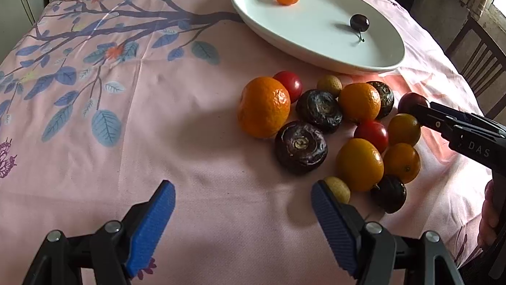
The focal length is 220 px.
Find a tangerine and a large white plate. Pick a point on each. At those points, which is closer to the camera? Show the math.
Tangerine: at (263, 112), depth: about 15.1 cm
Large white plate: at (311, 30), depth: about 26.8 cm
Compare the depths: 15.1 < 26.8
Closer: tangerine
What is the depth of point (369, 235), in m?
0.064
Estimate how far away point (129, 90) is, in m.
0.191
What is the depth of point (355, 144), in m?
0.148
